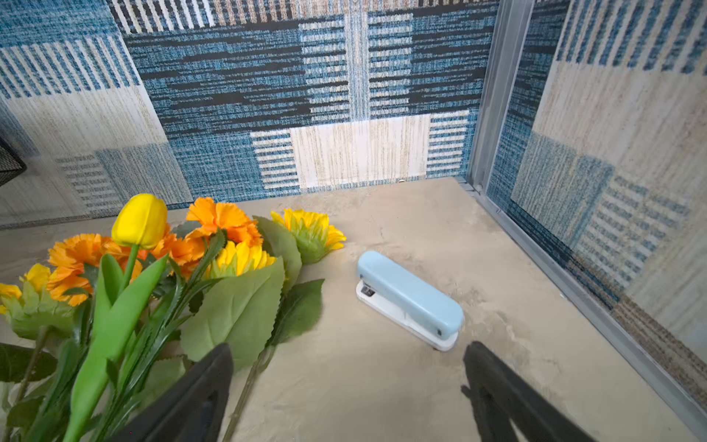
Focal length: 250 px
The pale blue stapler is located 14.0 cm from the end effector's fingertips.
